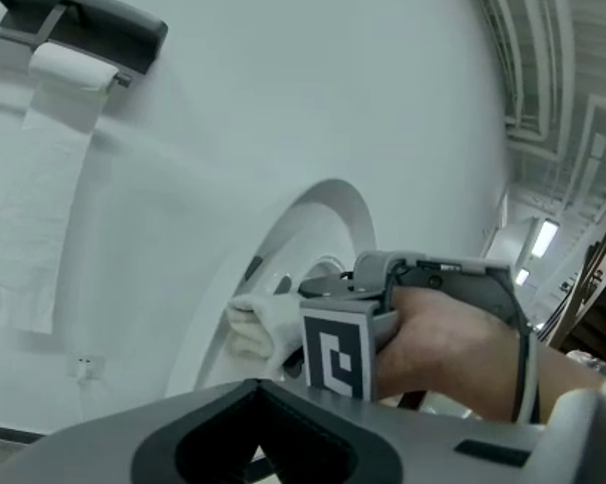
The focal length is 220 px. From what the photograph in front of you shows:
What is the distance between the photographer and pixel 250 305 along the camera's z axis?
0.171 metres

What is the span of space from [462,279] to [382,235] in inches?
25.38

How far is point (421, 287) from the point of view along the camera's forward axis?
0.484ft

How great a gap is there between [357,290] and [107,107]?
0.406 m

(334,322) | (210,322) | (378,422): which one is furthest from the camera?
(210,322)

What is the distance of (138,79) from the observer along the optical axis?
9.86 inches

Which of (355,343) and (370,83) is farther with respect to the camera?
(370,83)

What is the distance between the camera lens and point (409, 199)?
79.5 cm

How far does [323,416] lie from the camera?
6.8 cm

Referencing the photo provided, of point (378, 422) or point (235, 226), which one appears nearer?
point (378, 422)

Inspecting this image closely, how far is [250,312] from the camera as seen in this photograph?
17.3cm

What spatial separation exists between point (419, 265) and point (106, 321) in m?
0.502

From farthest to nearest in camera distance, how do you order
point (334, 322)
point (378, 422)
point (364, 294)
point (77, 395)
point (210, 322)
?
point (77, 395), point (210, 322), point (364, 294), point (334, 322), point (378, 422)

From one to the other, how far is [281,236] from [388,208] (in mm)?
529

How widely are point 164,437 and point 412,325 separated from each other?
4.60 inches

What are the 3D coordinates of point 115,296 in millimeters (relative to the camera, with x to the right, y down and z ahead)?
(-343, 93, 313)

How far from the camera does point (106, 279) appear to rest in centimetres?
29.7

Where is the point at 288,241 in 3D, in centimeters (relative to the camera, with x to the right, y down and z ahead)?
(-1.8, -0.1, 29.1)

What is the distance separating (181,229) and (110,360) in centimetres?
34.1

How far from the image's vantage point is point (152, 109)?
0.911 ft

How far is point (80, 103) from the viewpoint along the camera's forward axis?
17.5 cm

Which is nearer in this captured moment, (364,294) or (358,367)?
(358,367)

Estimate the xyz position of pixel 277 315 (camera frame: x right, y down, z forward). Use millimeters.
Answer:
(-18, 53, 157)
